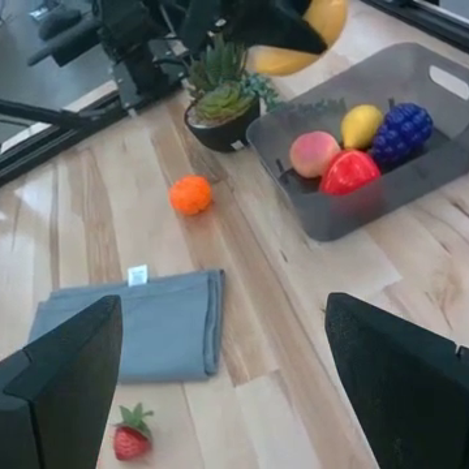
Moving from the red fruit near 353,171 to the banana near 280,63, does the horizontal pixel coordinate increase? no
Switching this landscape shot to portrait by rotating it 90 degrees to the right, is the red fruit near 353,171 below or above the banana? below
